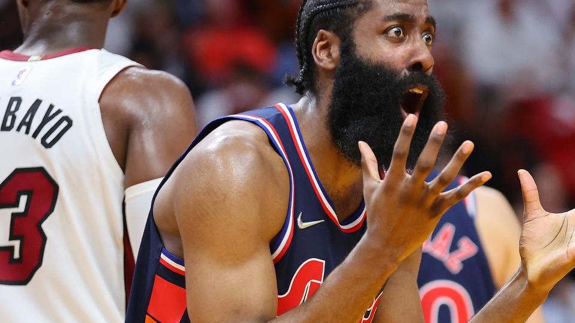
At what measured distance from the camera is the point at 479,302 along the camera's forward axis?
8.44 meters

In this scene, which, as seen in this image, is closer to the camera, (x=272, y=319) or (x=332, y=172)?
(x=272, y=319)

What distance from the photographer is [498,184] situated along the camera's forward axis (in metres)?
15.9

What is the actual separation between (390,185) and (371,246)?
0.18m

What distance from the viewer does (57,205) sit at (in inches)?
254

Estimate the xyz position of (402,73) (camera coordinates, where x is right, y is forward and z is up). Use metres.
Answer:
(0.34, 5.90, 0.26)

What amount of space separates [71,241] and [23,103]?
0.53 m

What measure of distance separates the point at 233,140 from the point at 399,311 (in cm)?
105

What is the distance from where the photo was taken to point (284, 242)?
5.56 m

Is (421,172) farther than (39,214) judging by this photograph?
No

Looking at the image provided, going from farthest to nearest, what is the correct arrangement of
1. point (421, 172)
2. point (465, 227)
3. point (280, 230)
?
point (465, 227) → point (280, 230) → point (421, 172)

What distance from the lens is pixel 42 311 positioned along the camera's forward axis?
6.40 m

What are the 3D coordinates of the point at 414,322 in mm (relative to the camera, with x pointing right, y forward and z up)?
(401, 6246, -510)

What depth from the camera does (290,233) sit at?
5589 mm

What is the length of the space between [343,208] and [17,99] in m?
1.23

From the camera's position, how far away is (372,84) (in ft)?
19.6

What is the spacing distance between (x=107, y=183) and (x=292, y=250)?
1037 millimetres

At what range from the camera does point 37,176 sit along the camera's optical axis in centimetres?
646

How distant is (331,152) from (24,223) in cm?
106

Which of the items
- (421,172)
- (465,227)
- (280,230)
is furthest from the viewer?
(465,227)

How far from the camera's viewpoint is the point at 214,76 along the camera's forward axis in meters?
16.9

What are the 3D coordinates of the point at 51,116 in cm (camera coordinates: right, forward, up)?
(-78, 655, 15)

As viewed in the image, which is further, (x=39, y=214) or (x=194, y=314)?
(x=39, y=214)
